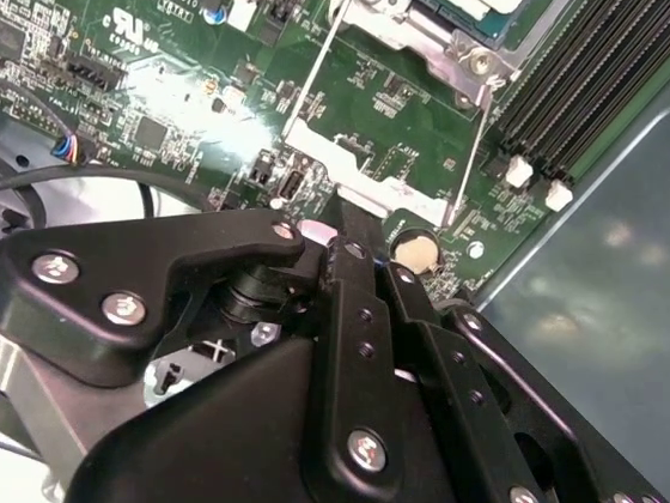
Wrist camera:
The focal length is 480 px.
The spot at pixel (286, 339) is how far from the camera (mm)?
Close to 89mm.
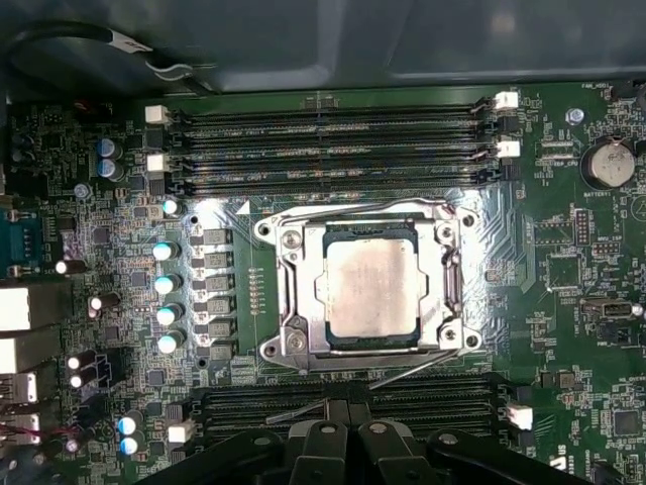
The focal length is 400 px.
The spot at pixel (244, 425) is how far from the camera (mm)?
Close to 184mm.
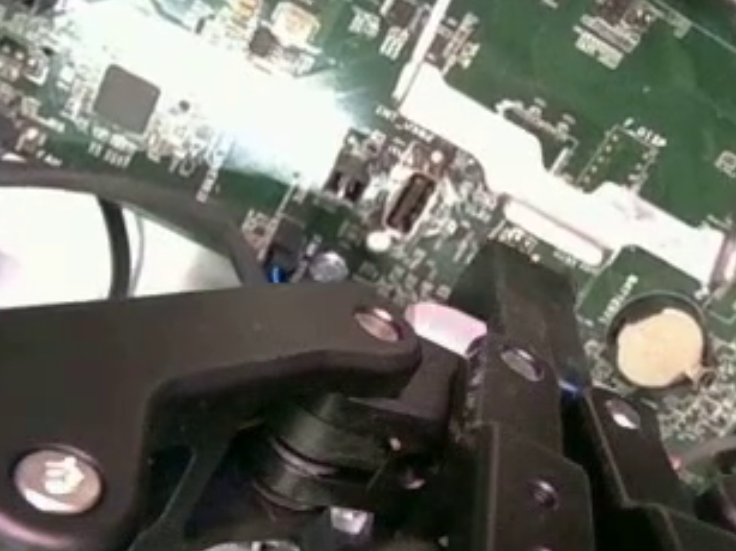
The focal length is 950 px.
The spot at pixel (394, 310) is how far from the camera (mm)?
Close to 121mm.
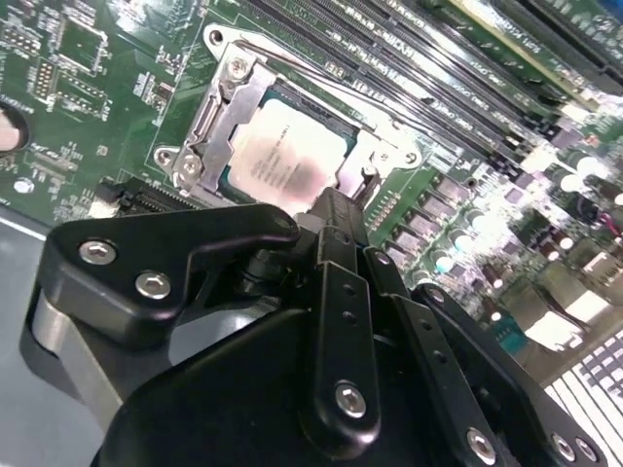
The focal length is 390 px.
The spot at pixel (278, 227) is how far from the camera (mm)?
Close to 111mm.
